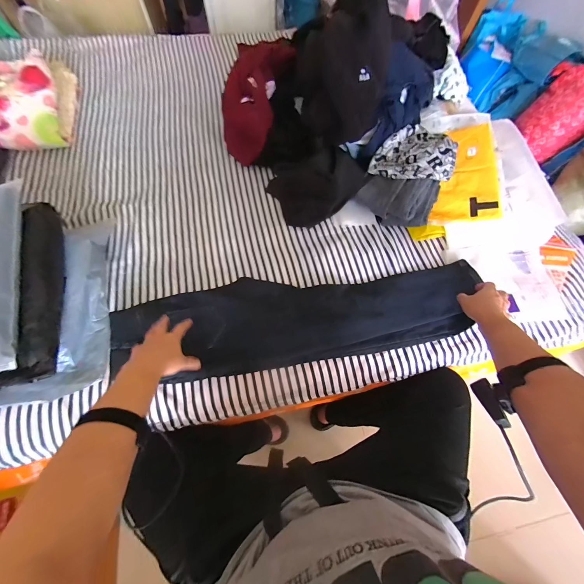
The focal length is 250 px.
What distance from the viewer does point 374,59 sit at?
0.611m

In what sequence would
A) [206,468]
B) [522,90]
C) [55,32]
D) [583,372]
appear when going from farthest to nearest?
[522,90], [583,372], [55,32], [206,468]

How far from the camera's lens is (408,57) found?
2.096 ft

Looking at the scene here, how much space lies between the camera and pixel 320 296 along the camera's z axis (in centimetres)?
66.0

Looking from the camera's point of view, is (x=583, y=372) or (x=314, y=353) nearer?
(x=314, y=353)

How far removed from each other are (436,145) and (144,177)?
0.883m

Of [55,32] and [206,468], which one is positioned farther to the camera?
[55,32]

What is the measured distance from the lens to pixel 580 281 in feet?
2.242

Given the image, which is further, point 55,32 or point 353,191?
point 55,32

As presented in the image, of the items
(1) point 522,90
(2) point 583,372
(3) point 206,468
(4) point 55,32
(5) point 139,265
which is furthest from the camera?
(1) point 522,90

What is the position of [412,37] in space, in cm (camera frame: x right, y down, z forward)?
(35.4, -74.5, 73.2)

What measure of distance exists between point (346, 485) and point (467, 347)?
44.4 centimetres

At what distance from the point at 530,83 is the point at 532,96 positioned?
64mm

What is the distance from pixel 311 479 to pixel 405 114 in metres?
0.908

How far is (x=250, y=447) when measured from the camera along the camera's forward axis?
0.726m

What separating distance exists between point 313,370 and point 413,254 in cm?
44.3

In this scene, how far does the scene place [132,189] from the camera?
79.9 centimetres

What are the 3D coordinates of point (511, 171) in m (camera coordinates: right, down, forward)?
(0.637, -0.350, 0.725)

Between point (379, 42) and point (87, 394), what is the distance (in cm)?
104.2

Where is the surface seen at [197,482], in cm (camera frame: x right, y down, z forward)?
(-20.6, 41.7, 54.7)

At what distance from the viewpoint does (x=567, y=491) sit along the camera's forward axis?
0.873ft

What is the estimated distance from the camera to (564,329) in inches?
25.45

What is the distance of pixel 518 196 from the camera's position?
0.699 metres
